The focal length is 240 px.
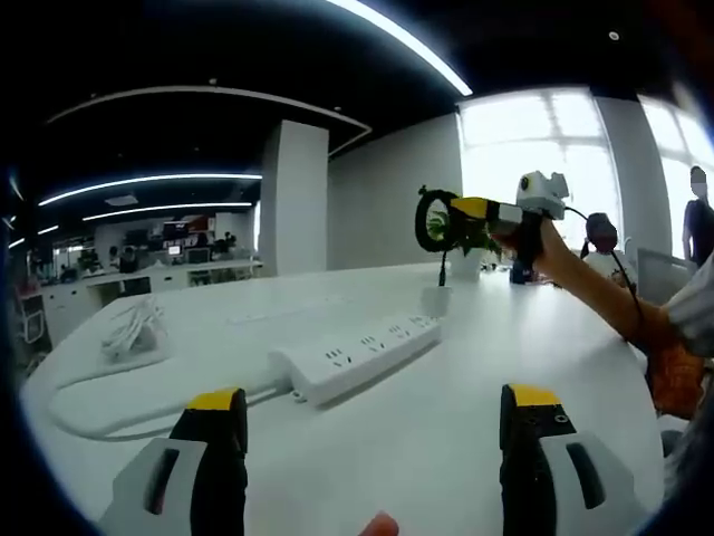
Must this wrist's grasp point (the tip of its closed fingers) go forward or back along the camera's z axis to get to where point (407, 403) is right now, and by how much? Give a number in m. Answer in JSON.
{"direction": "forward", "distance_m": 0.055}

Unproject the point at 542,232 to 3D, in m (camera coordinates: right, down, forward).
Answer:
(0.244, -0.068, 0.261)

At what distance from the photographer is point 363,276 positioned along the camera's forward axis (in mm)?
983

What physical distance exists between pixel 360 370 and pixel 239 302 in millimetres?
473

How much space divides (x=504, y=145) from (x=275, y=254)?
297.3 centimetres

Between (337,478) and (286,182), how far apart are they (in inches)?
125.68

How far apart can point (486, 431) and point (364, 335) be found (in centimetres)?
16.3

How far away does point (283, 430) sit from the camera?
0.141 metres

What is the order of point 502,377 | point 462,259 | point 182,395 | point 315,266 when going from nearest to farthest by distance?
point 182,395 → point 502,377 → point 462,259 → point 315,266

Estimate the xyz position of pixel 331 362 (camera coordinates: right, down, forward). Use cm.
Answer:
(-3.3, 7.3, 20.4)

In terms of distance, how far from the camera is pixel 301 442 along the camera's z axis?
0.426 ft

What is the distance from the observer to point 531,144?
1623 millimetres

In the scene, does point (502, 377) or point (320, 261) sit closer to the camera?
point (502, 377)

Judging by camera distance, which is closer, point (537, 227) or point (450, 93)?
point (537, 227)

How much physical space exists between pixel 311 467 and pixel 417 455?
66 millimetres

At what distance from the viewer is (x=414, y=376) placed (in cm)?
22.2

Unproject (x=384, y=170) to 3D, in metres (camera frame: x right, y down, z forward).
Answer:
(0.224, -1.552, 3.053)

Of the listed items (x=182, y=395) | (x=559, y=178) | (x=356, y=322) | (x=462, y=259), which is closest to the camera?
(x=182, y=395)

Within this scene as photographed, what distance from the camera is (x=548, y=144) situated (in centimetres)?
149.1

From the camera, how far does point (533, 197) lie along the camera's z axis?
26.1 cm

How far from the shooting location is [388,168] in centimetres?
299.1

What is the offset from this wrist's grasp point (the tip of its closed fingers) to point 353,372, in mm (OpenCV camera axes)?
(-11, 30, 75)

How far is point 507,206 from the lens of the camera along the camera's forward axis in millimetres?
262

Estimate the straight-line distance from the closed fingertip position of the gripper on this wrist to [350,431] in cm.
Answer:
6.1

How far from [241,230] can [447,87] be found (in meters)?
4.719

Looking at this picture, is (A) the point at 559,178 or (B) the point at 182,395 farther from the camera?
(A) the point at 559,178

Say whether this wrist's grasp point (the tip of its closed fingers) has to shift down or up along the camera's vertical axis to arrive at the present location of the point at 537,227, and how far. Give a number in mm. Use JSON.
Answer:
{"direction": "up", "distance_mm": 126}
